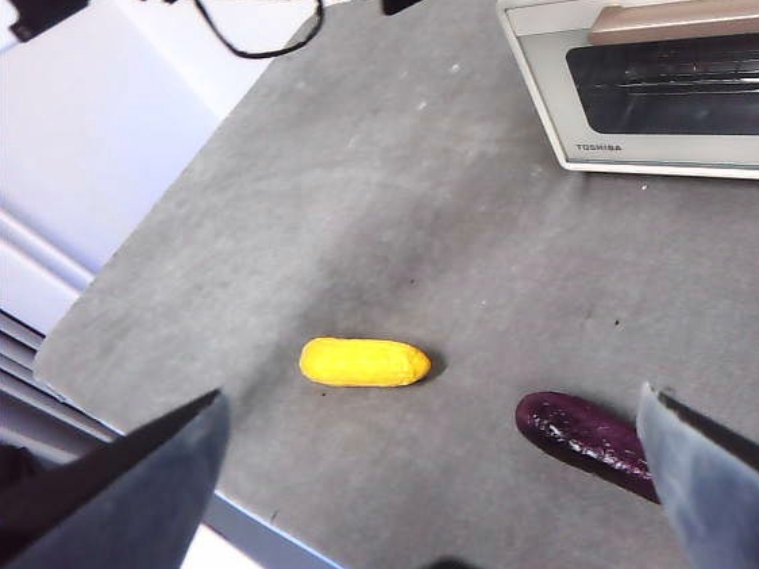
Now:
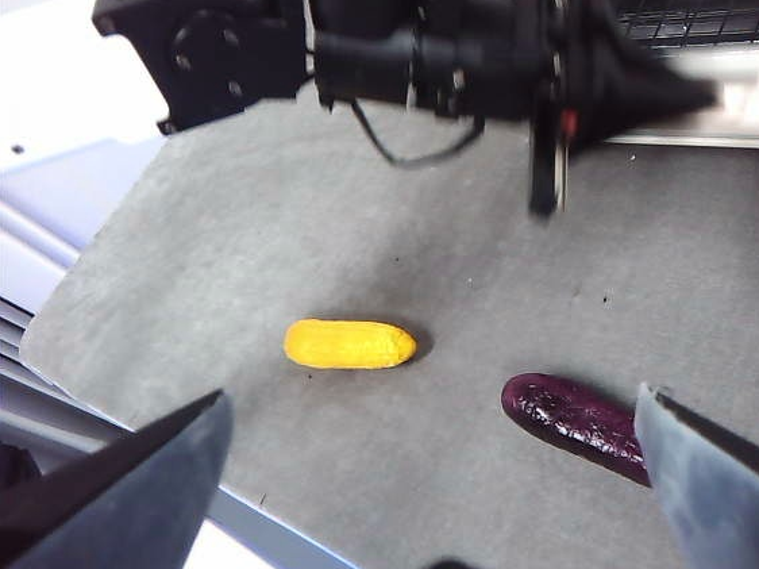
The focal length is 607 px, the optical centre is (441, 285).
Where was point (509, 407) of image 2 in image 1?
[523, 424]
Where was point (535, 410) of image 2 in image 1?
[549, 427]
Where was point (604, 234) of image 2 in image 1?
[616, 260]
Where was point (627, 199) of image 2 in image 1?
[638, 227]
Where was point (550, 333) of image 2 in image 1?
[562, 354]
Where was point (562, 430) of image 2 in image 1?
[575, 447]
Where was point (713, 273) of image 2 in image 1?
[723, 298]
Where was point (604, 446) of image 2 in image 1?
[617, 463]
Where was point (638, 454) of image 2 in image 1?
[648, 469]
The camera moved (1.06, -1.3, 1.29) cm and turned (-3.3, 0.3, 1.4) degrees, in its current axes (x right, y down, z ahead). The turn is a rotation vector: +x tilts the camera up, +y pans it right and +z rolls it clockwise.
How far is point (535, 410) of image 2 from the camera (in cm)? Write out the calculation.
Same point in image 1: (549, 427)
Lens distortion: small
With the camera's turn undone = (549, 427) rotated by (3.3, -0.3, -1.4) degrees = (547, 388)
Parallax in y = 388 - 410 = -22 px
Pixels from centre = 388 - 285 = 103 px
Depth = (focal length * move down - pixels from centre * move ahead) / parallax = (607 * (-1.3) - 103 * 1.29) / (-22) = (-789.1 - 132.87) / (-22) = -921.97 / (-22) = 41.9 cm
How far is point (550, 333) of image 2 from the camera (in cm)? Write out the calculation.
Same point in image 1: (562, 354)
Lens distortion: small
With the camera's turn undone = (562, 354) rotated by (3.3, -0.3, -1.4) degrees = (559, 316)
Parallax in y = 316 - 333 = -17 px
Pixels from centre = 316 - 285 = 31 px
Depth = (focal length * move down - pixels from centre * move ahead) / parallax = (607 * (-1.3) - 31 * 1.29) / (-17) = (-789.1 - 39.99) / (-17) = -829.09 / (-17) = 48.8 cm
